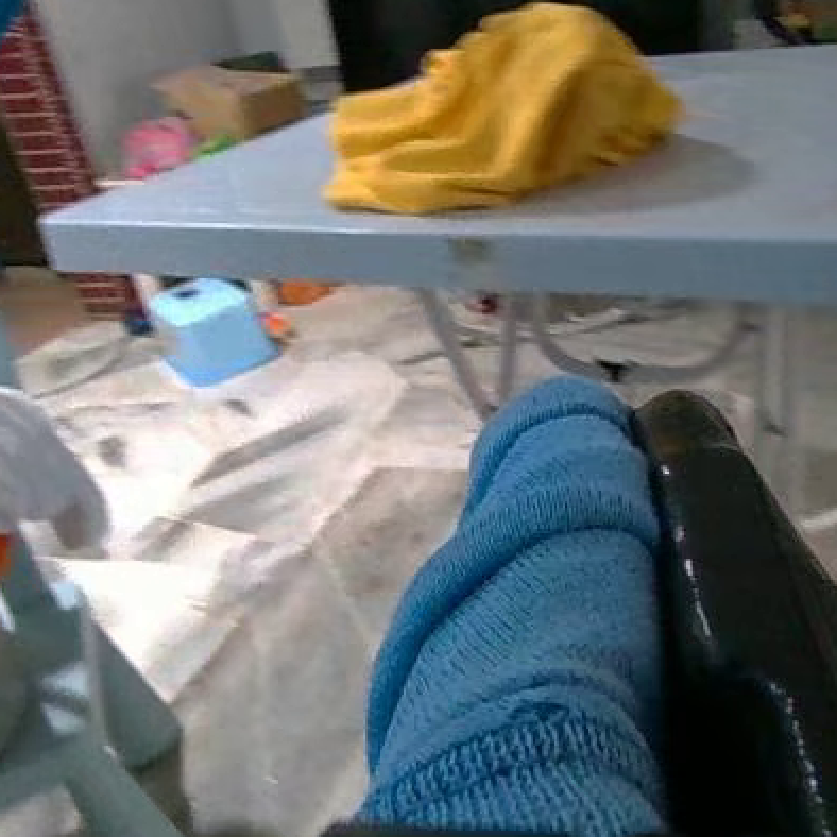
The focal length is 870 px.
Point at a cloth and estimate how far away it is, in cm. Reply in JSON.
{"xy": [542, 98], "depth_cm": 56.5}
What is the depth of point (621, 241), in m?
0.519
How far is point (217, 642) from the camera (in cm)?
128.9
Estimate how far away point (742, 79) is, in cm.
89.8
